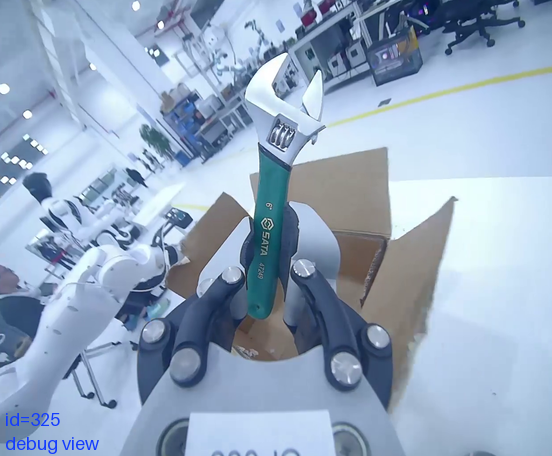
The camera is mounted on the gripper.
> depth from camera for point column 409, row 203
0.50 m
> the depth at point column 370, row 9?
2.20 m
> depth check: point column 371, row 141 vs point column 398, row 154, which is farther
point column 371, row 141
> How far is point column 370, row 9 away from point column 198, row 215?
3.37 m
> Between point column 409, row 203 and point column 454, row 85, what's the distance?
2.02 m
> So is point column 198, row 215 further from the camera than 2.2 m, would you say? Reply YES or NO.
YES
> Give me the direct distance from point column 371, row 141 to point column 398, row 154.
0.37 m
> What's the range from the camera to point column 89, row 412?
1.55 m
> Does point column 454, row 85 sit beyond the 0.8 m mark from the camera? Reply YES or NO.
YES
